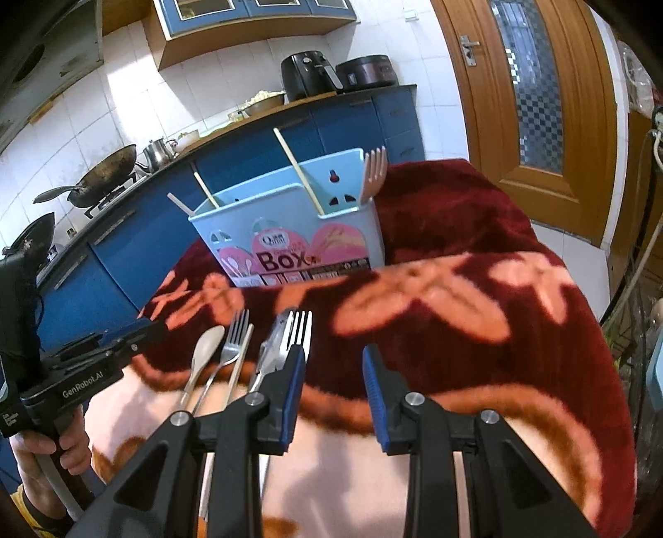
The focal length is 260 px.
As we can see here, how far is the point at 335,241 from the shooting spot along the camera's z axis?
229 mm

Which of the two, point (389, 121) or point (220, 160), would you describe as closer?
point (220, 160)

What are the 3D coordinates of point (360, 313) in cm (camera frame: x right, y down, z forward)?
(2.3, 2.2, 20.6)

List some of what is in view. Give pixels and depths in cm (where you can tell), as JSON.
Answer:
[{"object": "blue holder box", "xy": [290, 232], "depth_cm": 22.4}, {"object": "red blanket", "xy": [476, 248]}, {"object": "forks", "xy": [296, 331], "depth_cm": 20.5}]

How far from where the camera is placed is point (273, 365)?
188 millimetres

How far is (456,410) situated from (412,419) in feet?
0.247

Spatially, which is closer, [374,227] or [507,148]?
[374,227]

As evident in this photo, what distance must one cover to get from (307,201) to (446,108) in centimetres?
137.7

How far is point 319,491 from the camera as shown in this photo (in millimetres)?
110

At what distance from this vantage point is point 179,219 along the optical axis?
615 millimetres

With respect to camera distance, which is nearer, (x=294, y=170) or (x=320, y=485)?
(x=320, y=485)

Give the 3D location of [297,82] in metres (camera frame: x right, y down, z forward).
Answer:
(-0.162, -0.953, 0.890)

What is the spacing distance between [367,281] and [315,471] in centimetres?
16.5

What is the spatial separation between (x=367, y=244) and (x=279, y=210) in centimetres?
8.5

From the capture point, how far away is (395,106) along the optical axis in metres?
1.026

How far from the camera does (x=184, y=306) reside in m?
0.302

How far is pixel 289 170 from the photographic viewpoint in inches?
9.51

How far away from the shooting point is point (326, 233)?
0.223m
